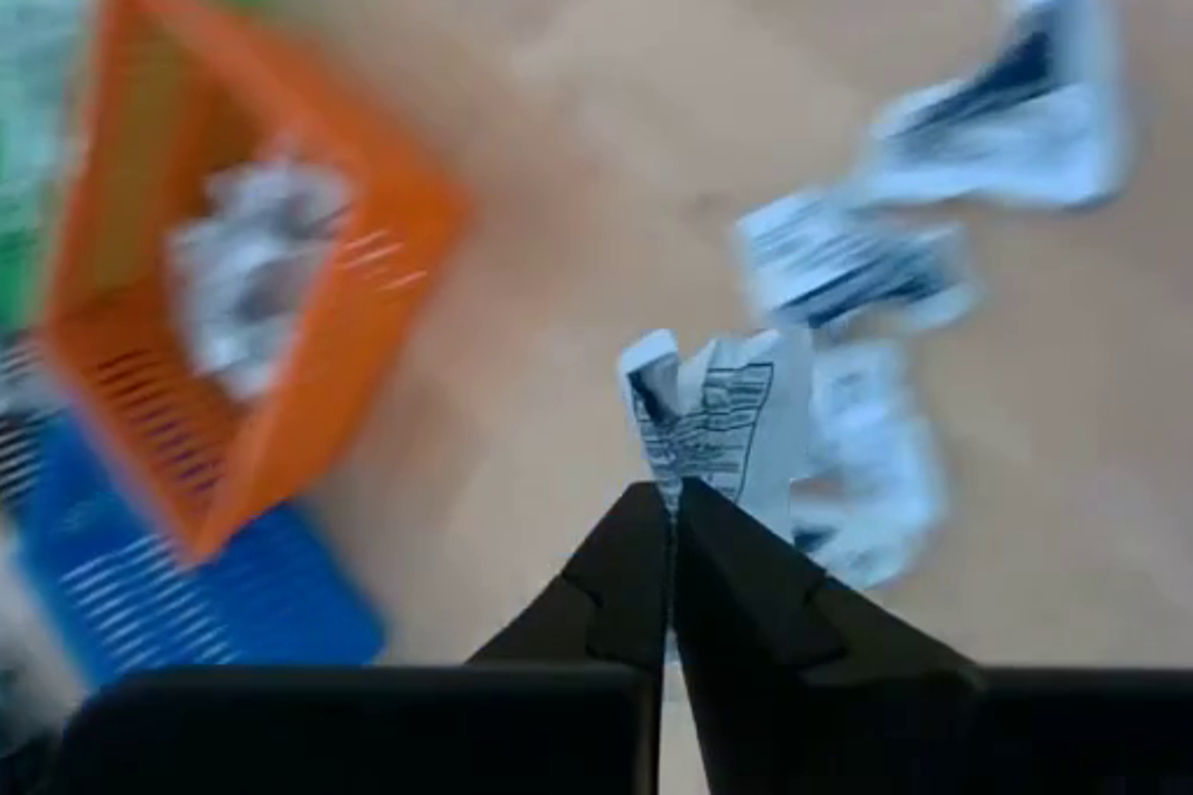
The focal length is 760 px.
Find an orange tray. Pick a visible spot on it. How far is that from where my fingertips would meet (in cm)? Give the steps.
Where the fingertips would meet: at (662, 507), depth ≈ 10.9 cm
Orange tray: at (208, 87), depth ≈ 23.7 cm
Forward = object depth - fingertip depth = 23.7 - 10.9 = 12.8 cm
Right of the fingertips ≈ -13.1 cm
Down from the fingertips ≈ -11.1 cm
Straight-line distance = √(forward² + right² + down²) = √(12.8² + (-13.1)² + (-11.1)²) = 21.4 cm
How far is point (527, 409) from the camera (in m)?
0.24
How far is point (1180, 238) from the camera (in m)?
0.14
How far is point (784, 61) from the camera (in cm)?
17.5
